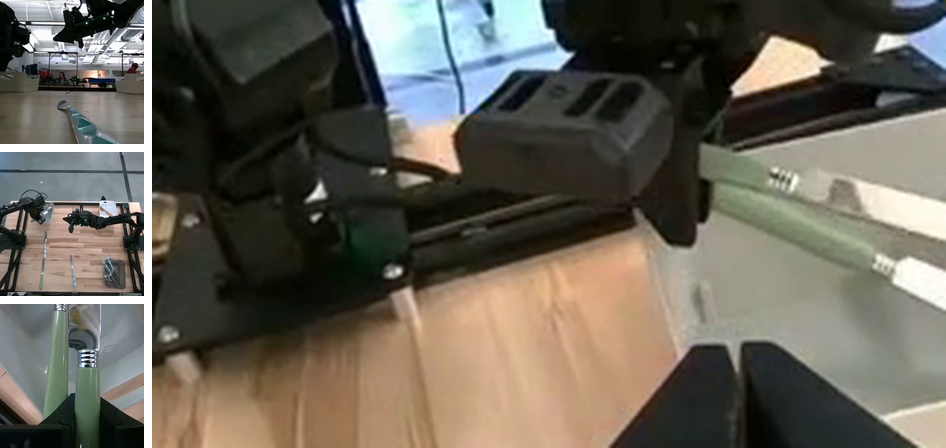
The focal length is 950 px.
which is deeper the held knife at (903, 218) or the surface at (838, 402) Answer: held knife at (903, 218)
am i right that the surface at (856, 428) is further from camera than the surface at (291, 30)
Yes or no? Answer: no
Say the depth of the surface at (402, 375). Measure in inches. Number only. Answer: 17.4
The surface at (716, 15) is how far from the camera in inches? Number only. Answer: 11.4
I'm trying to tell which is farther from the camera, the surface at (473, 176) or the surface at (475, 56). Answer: surface at (475, 56)
